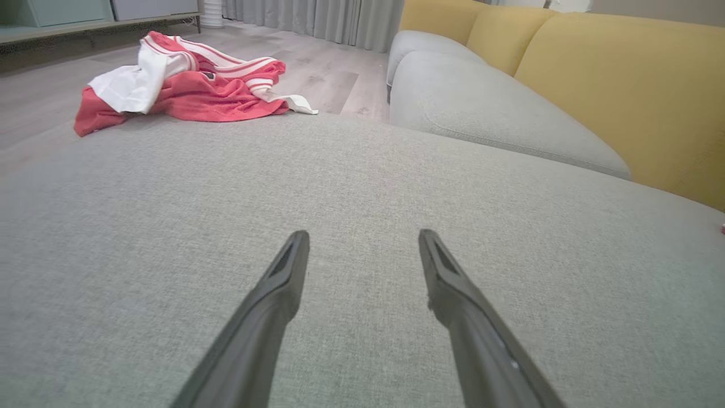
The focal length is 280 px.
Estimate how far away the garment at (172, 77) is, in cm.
34.9
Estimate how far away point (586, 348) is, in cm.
18.4
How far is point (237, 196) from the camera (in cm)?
23.5
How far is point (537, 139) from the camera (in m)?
0.625
